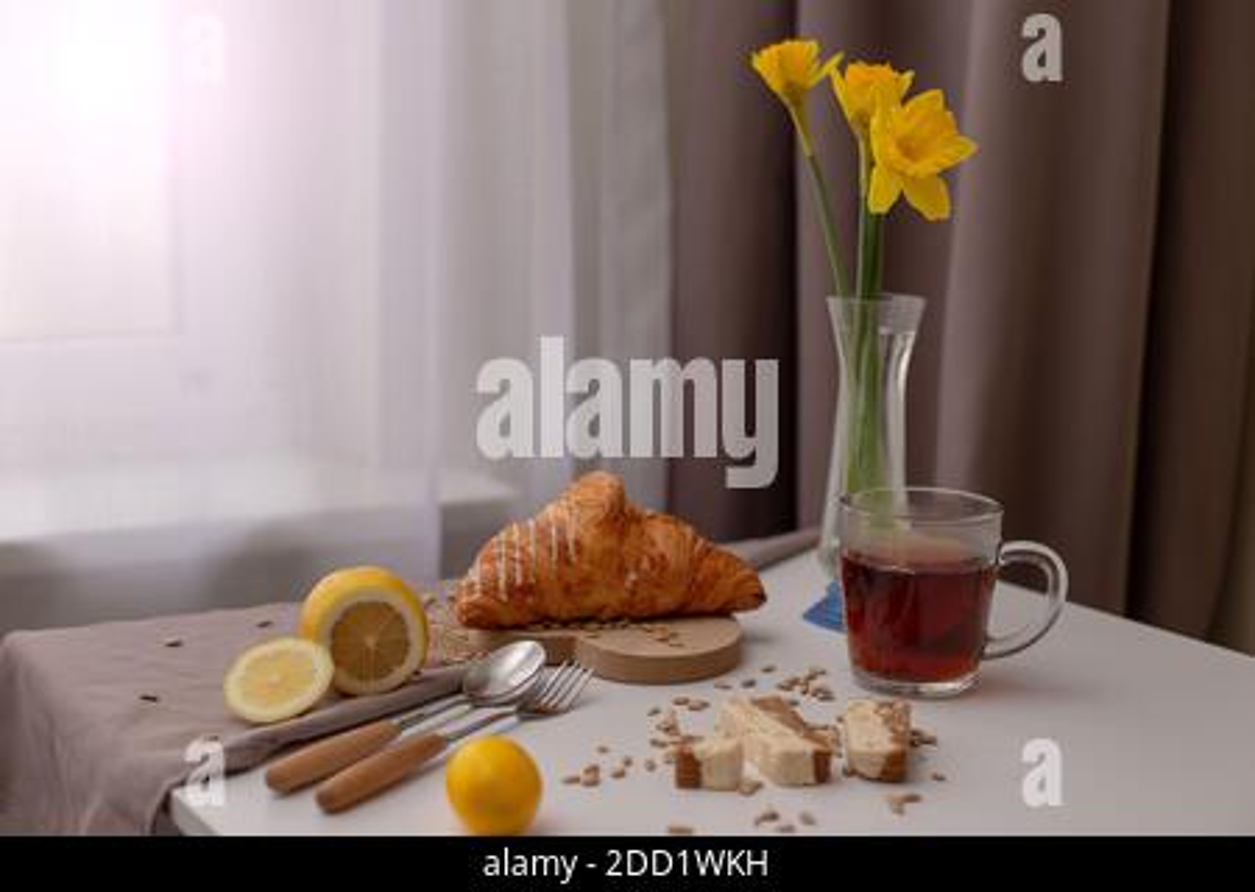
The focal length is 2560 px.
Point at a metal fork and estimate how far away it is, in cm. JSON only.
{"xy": [442, 740], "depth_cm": 121.2}
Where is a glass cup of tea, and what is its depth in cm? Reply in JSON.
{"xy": [930, 589], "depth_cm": 129.9}
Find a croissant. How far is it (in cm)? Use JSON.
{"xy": [601, 567], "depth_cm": 137.7}
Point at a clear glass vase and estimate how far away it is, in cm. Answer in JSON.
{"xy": [868, 402], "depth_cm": 141.8}
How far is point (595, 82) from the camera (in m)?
1.84
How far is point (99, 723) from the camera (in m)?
1.25
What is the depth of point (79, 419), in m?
1.59
